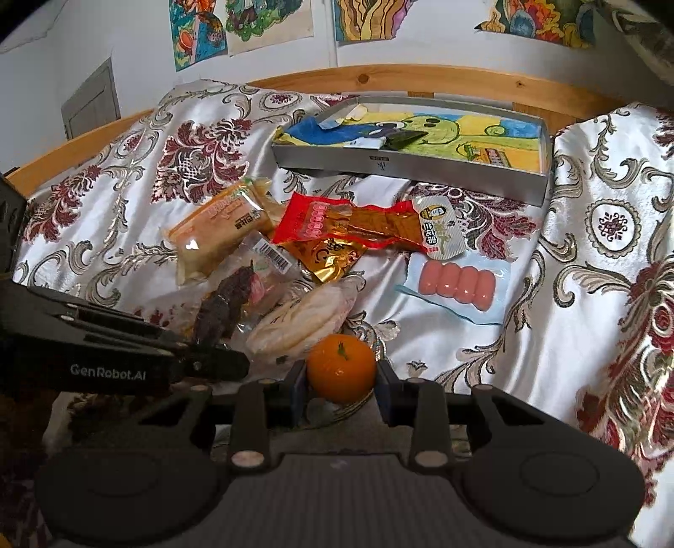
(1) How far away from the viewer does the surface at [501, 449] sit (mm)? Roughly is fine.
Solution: The camera depth at the surface at [501, 449] is 54 millimetres.
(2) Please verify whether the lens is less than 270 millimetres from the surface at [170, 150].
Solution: no
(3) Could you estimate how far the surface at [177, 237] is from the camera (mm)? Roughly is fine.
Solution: From the lens, the surface at [177, 237] is about 284 millimetres away.
